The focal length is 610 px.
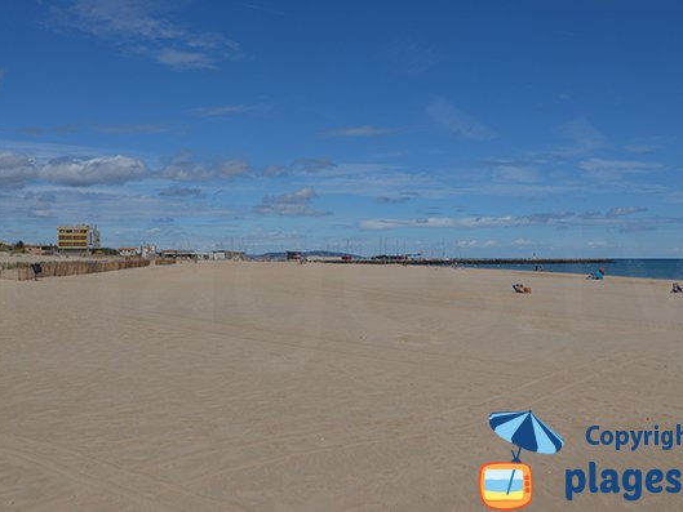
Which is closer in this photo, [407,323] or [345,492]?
[345,492]

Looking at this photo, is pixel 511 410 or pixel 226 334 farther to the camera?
pixel 226 334

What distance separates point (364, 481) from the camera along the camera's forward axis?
6558 millimetres

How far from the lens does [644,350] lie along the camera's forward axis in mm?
15211

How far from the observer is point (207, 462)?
699 centimetres

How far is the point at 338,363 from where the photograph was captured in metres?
12.8

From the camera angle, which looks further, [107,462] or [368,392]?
[368,392]

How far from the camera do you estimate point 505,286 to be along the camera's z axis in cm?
4035

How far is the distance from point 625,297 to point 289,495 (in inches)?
1196

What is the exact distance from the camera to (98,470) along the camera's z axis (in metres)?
6.68

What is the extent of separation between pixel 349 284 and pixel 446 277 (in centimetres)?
1429

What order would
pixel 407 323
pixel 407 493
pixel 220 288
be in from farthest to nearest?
pixel 220 288 > pixel 407 323 > pixel 407 493

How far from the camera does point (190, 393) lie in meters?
10.1

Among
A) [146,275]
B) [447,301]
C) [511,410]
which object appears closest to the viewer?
[511,410]

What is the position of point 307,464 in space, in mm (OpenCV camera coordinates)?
(-388, 2419, 7007)

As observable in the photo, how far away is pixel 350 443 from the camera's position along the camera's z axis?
7.77 meters

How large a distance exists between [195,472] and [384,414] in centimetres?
326

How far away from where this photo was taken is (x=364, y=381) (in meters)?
11.2

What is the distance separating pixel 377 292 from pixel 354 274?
92.1 ft

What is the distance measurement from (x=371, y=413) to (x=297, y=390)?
1.83 m

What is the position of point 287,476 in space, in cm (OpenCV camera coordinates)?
(-60, 243, 667)

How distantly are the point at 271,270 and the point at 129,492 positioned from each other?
207 feet

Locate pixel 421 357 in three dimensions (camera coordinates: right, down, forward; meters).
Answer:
(1.80, 2.30, 13.63)
